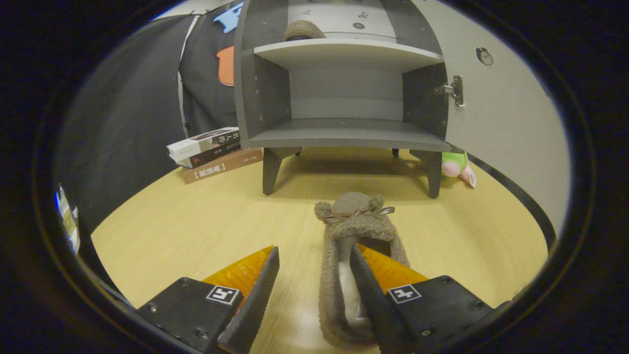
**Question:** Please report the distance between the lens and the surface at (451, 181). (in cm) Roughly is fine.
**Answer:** roughly 35 centimeters

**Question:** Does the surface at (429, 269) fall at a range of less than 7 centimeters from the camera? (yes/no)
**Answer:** no

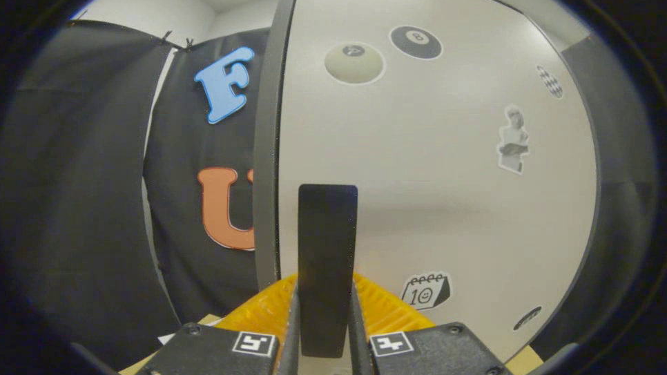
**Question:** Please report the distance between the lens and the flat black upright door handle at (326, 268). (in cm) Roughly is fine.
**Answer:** roughly 12 centimeters

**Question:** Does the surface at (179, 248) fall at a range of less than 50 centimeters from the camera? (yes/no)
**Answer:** no

